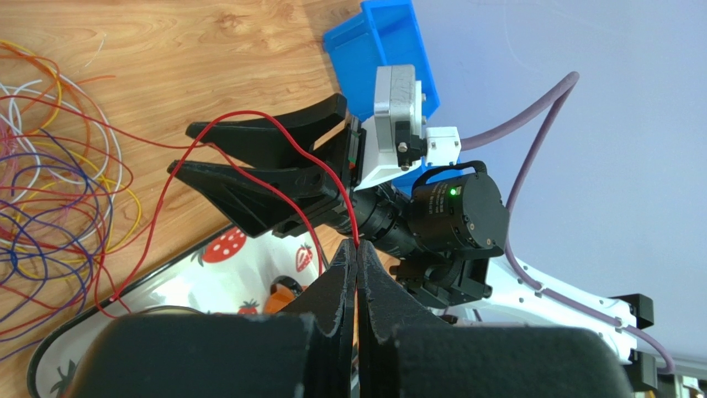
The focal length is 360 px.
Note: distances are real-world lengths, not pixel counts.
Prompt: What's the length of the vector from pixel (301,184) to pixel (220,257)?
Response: 282 mm

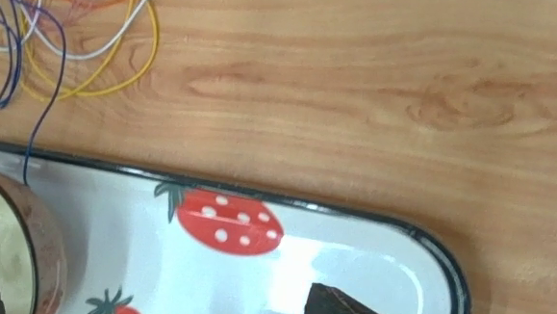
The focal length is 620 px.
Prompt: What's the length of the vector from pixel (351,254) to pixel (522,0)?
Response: 141 mm

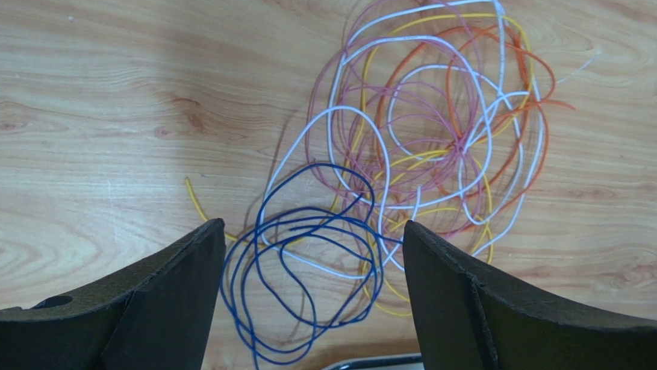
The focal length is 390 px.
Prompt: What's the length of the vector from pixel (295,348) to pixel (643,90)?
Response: 349 mm

